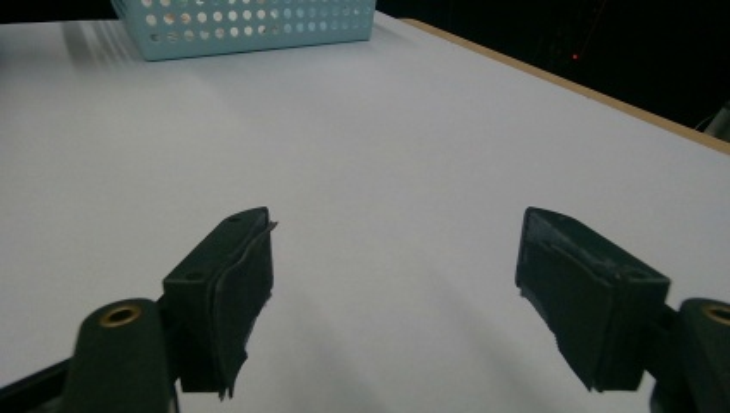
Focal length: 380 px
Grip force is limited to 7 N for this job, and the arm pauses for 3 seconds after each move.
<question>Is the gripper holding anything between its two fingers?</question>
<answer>No, nothing</answer>
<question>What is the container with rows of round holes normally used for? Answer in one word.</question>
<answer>Storage</answer>
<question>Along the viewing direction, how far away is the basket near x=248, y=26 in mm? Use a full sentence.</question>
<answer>Relative to the camera, the basket near x=248, y=26 sits at a depth of 383 mm.</answer>
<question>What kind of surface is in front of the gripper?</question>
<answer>A plain white tabletop</answer>
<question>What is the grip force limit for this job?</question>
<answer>7 N</answer>
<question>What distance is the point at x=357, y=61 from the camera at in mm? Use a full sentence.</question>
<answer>From the lens, the point at x=357, y=61 is about 414 mm away.</answer>
